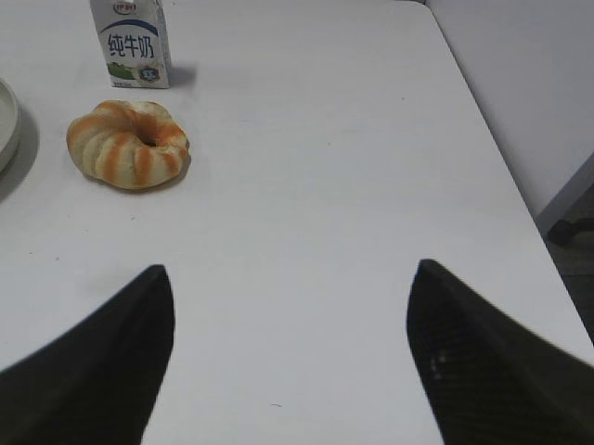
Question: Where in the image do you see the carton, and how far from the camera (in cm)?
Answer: (x=130, y=42), 49 centimeters

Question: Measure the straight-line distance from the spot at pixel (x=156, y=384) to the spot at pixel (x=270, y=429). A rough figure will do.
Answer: approx. 22 centimeters

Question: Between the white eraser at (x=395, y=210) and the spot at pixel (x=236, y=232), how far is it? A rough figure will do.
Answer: white eraser not found

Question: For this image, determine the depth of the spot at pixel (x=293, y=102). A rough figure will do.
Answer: approx. 53 centimeters

